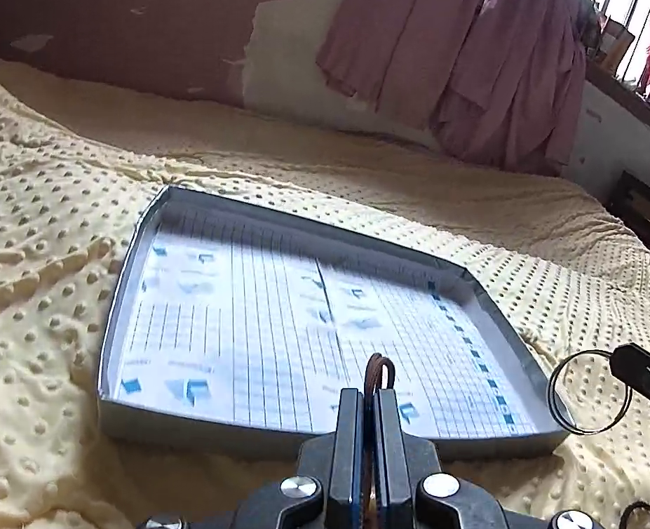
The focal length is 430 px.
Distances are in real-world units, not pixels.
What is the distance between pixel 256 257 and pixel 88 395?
20.6 centimetres

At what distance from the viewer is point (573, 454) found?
29.3cm

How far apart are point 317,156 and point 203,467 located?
0.867 m

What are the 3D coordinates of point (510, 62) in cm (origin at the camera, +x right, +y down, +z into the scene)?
(54.0, -61.9, 111.0)

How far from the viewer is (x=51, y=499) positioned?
0.515ft

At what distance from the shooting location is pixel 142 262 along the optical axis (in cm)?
32.0

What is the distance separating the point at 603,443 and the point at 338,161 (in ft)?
2.789

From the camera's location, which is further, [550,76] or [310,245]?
[550,76]

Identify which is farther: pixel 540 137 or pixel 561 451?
pixel 540 137

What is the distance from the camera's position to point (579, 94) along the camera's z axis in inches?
47.46

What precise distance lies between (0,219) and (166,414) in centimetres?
26.1

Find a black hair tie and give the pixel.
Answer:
(642, 528)

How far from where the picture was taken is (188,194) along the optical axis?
0.388 metres

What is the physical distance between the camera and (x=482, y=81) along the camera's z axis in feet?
3.668

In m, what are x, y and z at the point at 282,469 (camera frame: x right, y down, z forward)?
(-0.026, 0.115, 0.225)

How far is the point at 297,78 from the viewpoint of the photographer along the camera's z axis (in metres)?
1.111

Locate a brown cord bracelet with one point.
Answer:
(379, 370)

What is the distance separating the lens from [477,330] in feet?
1.448

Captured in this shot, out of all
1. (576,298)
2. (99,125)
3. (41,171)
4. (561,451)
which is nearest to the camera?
(561,451)
